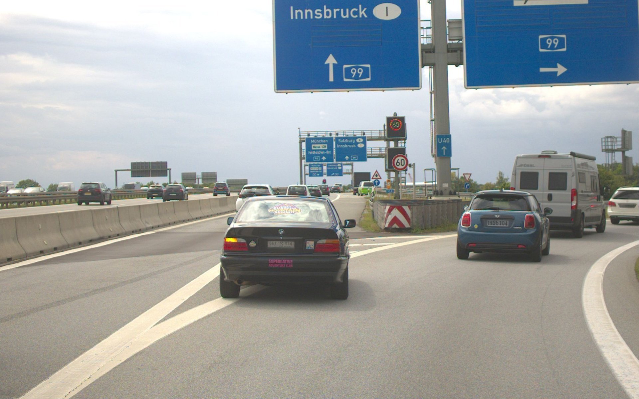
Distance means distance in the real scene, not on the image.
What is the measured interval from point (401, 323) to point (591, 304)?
11.6 feet

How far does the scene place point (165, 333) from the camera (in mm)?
11520

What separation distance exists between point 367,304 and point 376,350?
157 inches

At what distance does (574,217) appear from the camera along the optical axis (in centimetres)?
3342

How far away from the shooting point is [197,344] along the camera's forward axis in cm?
1067

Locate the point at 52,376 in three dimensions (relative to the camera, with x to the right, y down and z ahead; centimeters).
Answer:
(-210, 142, 902)

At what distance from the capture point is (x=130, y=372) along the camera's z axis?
9.20 m

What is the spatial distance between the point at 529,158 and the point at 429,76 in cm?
1128

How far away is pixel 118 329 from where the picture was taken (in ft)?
39.1

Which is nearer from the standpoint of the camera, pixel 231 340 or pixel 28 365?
pixel 28 365

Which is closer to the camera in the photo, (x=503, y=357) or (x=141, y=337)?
(x=503, y=357)

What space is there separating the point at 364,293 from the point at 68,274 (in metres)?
5.62

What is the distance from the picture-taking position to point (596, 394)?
8313 millimetres

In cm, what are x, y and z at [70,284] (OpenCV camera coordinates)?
(-369, 133, 1705)

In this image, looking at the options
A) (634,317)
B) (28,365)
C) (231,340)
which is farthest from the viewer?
(634,317)

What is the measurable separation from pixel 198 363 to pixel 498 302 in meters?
6.35

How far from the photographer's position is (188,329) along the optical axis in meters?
11.9

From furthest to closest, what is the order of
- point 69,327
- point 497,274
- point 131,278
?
1. point 497,274
2. point 131,278
3. point 69,327

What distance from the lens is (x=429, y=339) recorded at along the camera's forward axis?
11.3 m

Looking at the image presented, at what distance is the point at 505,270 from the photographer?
818 inches

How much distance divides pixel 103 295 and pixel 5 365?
6.06 metres

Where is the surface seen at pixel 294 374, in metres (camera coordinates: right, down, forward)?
(-0.18, 1.43, 9.14)

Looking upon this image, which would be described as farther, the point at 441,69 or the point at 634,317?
the point at 441,69
